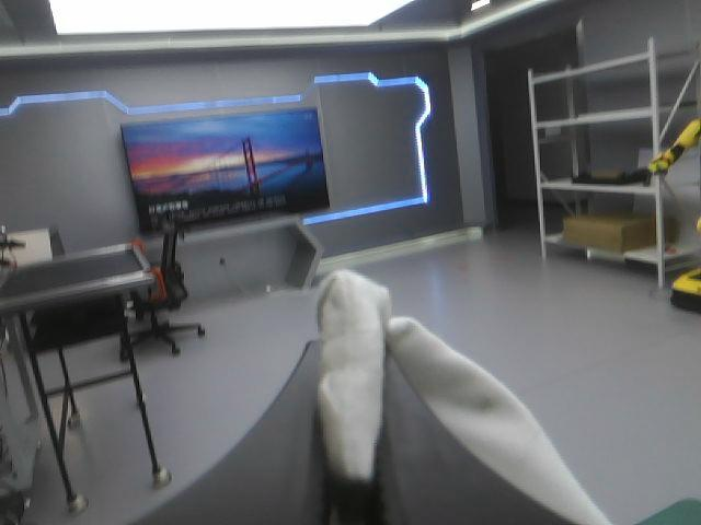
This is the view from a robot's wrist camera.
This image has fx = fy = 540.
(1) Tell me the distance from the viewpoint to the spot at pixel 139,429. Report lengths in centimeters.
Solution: 280 cm
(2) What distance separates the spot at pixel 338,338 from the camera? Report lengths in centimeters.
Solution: 10 cm
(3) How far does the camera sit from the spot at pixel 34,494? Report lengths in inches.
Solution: 93 in
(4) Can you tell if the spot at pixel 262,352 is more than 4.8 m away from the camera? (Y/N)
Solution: N
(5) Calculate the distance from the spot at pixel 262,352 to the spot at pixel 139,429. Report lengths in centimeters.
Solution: 96 cm
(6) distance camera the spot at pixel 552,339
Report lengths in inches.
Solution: 130 in
